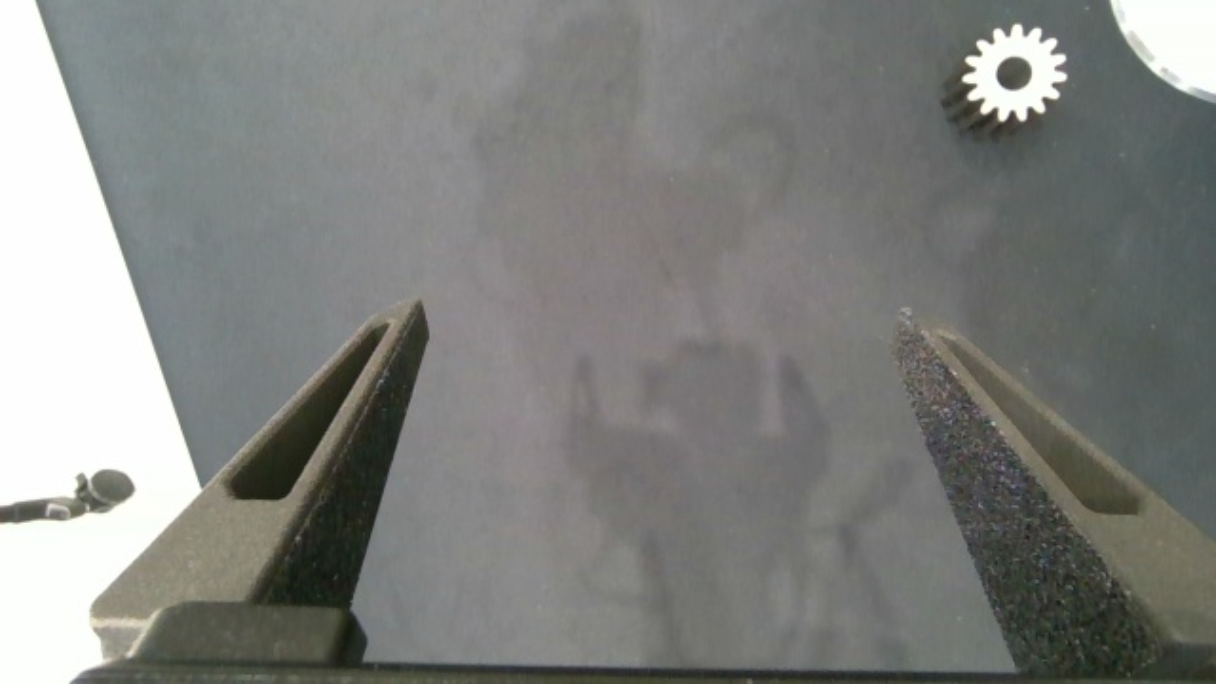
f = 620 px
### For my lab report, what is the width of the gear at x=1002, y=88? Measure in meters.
The gear at x=1002, y=88: about 0.041m.

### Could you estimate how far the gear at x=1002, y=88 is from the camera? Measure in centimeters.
About 28.2cm from the camera.

